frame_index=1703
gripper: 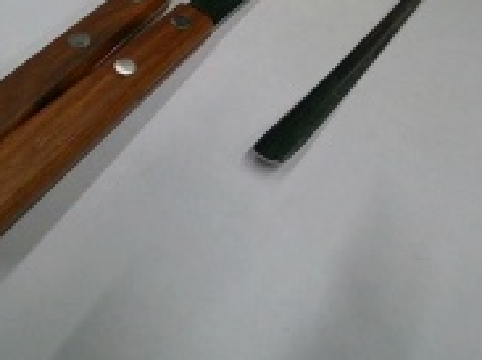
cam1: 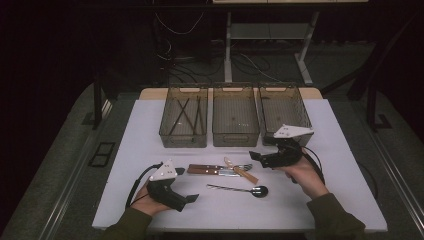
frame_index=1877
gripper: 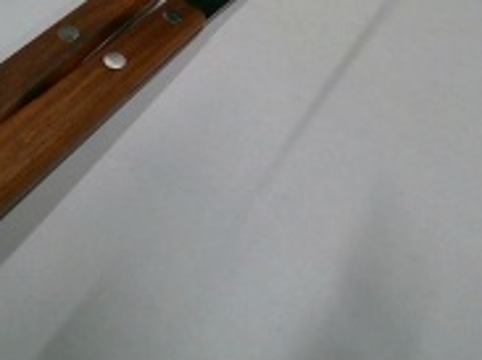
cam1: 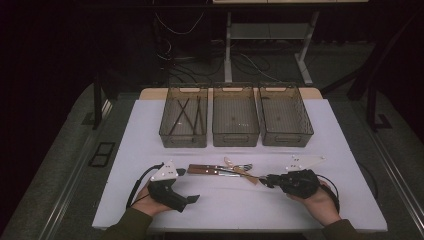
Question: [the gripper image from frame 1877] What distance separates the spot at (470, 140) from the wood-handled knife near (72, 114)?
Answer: 0.115 m

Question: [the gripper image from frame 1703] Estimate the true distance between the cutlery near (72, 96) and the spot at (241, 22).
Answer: 0.070 m

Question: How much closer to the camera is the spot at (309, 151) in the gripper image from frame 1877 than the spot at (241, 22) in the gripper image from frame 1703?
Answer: 0.030 m

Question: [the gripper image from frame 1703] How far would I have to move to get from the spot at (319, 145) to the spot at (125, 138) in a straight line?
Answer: 0.055 m

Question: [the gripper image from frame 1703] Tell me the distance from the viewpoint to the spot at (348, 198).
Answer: 0.156 m

